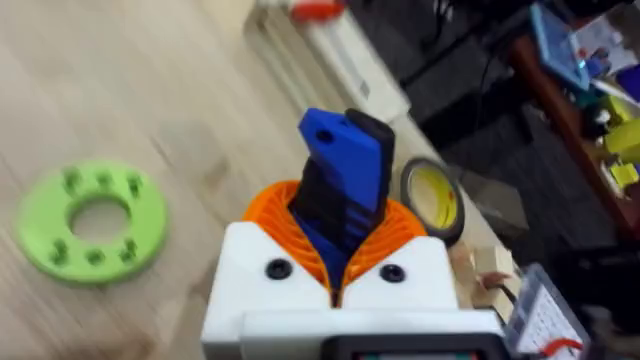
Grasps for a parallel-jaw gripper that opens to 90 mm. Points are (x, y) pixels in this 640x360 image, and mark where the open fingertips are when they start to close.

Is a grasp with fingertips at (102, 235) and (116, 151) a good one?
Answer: Yes

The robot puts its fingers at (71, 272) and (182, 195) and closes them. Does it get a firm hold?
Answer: No

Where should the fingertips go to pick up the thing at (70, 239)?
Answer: [[101, 225], [177, 232]]

